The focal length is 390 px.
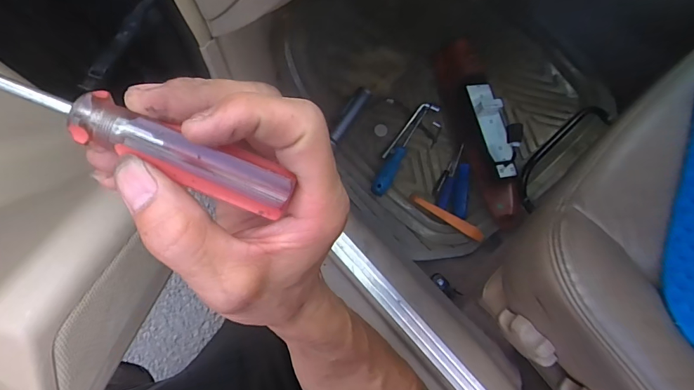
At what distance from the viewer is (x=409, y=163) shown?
0.690 metres

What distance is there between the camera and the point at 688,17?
520mm

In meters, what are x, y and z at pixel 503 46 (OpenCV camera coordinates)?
(0.297, -0.282, 0.747)

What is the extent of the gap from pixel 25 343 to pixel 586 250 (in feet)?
1.586

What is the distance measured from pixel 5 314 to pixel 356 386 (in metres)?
0.260

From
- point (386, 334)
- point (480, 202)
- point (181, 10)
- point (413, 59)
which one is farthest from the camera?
point (413, 59)

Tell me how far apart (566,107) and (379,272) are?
1.654 feet

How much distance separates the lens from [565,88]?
0.726 metres

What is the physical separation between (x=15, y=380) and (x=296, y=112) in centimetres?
34.0

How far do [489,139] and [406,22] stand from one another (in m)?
0.293

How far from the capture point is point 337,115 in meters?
0.679

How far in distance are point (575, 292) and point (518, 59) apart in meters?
0.519

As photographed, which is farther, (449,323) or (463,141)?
(463,141)

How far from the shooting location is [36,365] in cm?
30.6

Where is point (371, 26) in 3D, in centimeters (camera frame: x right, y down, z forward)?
(4.7, -31.9, 74.2)

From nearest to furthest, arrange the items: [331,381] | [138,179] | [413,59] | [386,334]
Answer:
[138,179] → [331,381] → [386,334] → [413,59]

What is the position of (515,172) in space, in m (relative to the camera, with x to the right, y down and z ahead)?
(0.264, -0.035, 0.617)

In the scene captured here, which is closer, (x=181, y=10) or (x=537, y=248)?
(x=181, y=10)

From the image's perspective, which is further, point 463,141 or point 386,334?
point 463,141

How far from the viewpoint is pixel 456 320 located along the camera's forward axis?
53.2 cm

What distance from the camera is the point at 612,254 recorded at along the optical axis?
0.397 metres

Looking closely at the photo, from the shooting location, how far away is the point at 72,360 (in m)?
0.338

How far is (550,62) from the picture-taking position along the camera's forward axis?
28.57 inches
